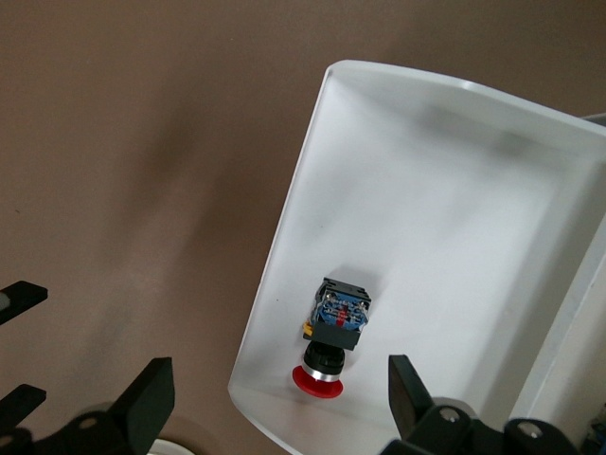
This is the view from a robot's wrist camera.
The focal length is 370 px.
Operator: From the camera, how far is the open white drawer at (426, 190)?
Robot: 26.7 cm.
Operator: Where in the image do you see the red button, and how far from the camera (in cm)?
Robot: (333, 334), 25.8 cm
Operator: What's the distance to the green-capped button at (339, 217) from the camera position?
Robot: Green-capped button not found.
